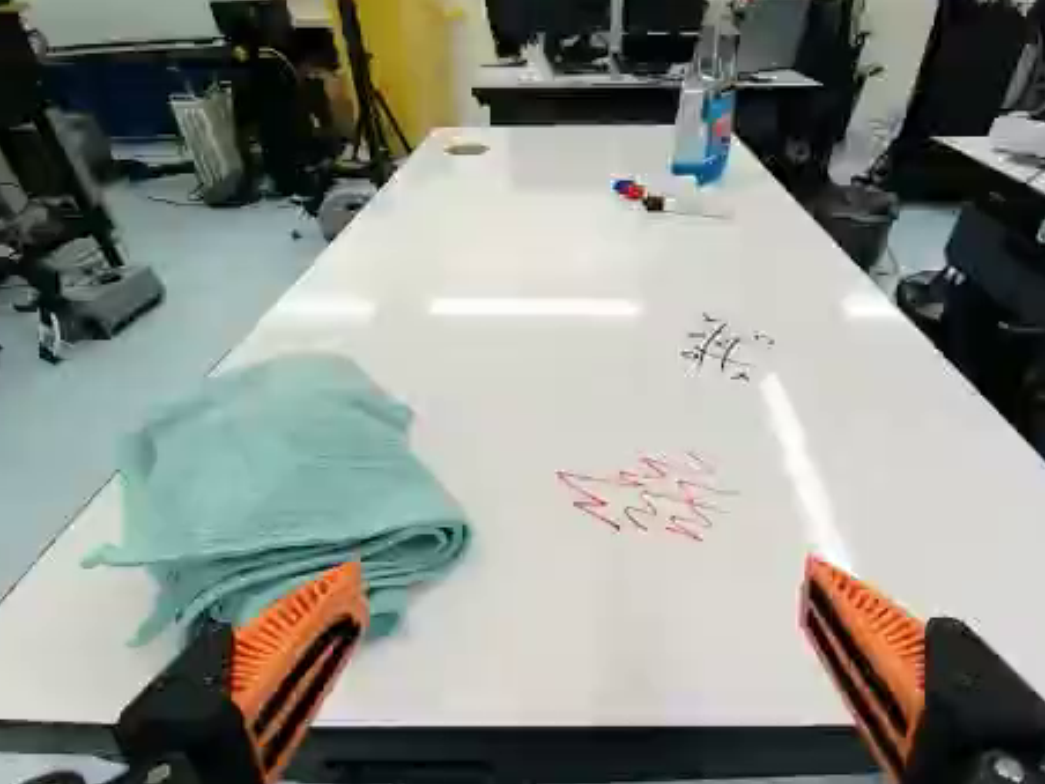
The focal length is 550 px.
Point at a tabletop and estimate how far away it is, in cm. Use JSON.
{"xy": [509, 398], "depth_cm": 39.3}
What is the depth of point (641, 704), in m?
0.225
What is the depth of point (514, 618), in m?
0.252
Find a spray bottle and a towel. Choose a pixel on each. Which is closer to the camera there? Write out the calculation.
Spray bottle: at (713, 68), depth ≈ 73.9 cm
Towel: at (290, 482), depth ≈ 27.6 cm
Depths: 27.6 < 73.9
Closer: towel
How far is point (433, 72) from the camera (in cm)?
423.5
